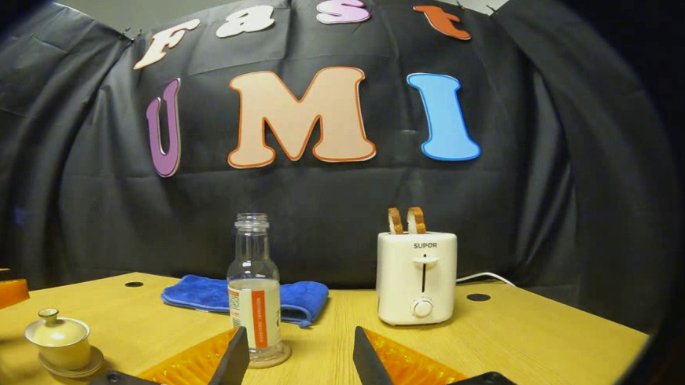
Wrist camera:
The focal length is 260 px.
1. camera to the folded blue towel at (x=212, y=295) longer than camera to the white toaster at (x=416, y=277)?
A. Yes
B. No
A. Yes
